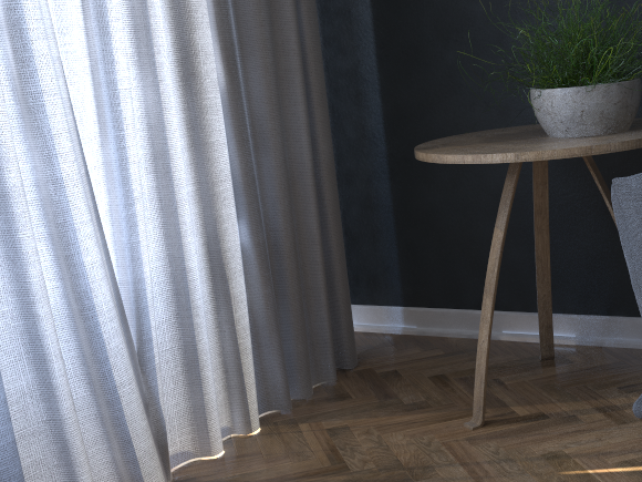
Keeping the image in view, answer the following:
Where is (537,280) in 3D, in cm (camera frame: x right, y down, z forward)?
(54, 10, 244)

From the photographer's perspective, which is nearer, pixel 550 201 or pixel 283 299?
pixel 283 299

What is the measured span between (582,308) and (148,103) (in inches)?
50.8

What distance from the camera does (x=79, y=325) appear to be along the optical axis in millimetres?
1835

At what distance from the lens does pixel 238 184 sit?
226 cm

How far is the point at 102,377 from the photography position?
1849mm

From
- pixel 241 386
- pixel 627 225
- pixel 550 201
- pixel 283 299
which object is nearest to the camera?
pixel 627 225

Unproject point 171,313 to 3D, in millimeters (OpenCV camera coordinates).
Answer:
(-318, 152, 2116)

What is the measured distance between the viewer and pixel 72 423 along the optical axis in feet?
5.83

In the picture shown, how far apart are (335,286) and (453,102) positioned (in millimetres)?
604

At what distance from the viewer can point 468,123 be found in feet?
8.78

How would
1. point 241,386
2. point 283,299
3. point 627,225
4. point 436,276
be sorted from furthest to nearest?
point 436,276, point 283,299, point 241,386, point 627,225

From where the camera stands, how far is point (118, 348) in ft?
6.15

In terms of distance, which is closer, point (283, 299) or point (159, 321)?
point (159, 321)

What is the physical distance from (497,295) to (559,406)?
1.88 feet

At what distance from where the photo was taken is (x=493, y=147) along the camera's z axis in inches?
80.0

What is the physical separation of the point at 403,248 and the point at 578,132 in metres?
0.93

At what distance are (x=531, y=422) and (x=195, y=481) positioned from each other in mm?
730

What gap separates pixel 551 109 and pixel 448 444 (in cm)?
74

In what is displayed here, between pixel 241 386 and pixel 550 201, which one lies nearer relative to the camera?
pixel 241 386

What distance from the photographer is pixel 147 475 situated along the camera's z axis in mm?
1938

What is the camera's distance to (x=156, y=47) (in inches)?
79.2

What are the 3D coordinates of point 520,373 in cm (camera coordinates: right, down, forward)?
(50, 33, 246)
